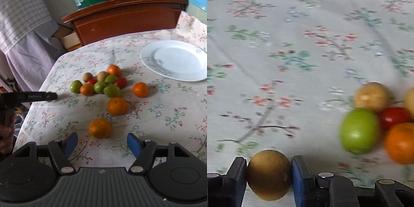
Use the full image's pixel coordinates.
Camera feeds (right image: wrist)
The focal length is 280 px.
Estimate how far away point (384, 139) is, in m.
0.206
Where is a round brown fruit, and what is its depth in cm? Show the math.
Pixel: (269, 175)
Endpoints: (270, 150), (270, 201)
Size in pixels = 201 - 150 = 51 px
Physical size ~ 2.6 cm
Distance = focal length * physical size / size in pixels = 280 * 2.6 / 51 = 14.3 cm
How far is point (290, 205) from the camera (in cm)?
16.7
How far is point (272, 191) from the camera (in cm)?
13.3
